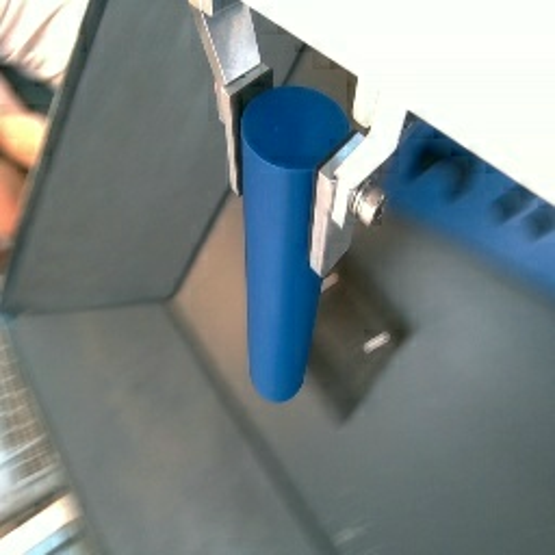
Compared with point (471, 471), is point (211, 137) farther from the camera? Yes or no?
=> yes
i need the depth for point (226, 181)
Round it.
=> 47 cm
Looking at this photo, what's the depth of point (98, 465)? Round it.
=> 43 cm
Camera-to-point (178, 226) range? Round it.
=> 49 cm
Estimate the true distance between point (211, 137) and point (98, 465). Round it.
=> 35 cm
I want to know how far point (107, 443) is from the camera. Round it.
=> 44 cm
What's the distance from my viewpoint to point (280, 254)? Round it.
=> 15 cm
